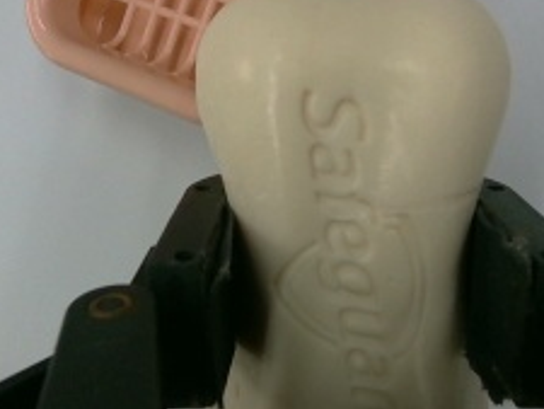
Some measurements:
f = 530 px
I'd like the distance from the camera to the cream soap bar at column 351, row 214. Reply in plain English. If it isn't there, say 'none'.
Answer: I'd say 7.7 cm.
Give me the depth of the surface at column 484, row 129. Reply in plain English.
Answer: About 7.6 cm from the camera.
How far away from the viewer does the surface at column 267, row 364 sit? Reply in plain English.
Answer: I'd say 8.6 cm.
